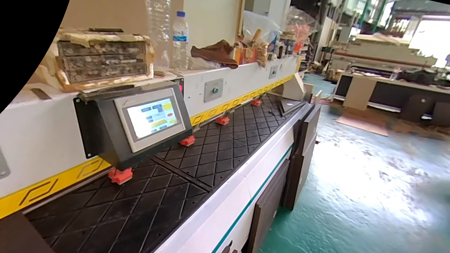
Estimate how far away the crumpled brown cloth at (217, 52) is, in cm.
101.6
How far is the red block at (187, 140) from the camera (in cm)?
120.9
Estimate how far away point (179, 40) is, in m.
0.802
